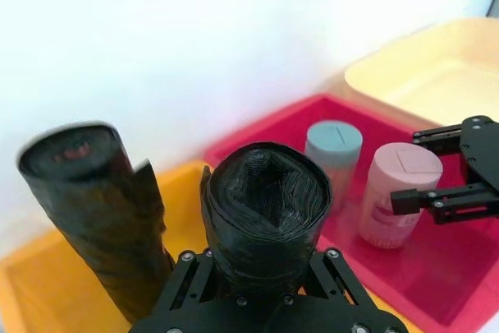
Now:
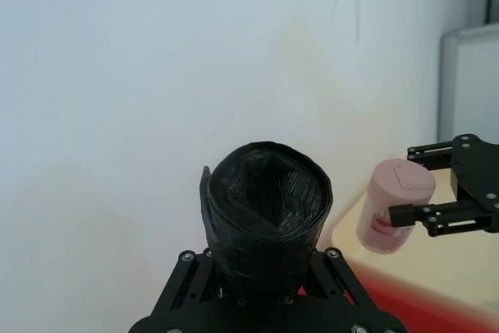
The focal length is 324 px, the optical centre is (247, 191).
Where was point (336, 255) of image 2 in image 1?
on the gripper
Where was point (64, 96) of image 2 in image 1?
out of view
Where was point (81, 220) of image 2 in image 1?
out of view
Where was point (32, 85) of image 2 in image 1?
out of view
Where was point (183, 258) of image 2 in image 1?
on the gripper
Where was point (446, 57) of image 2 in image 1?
out of view
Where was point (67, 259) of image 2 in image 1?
out of view
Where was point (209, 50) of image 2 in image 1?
out of view
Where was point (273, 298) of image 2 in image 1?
on the gripper
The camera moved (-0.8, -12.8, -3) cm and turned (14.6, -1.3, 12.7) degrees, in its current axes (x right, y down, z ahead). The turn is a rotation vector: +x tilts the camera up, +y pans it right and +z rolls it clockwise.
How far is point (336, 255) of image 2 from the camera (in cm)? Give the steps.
Same point in image 1: it moves with the camera, so can't triangulate
Depth by eye ≈ 15.1 cm
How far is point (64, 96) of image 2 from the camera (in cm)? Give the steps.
Same point in image 1: out of view, so can't triangulate
Depth by eye ≈ 19.6 cm
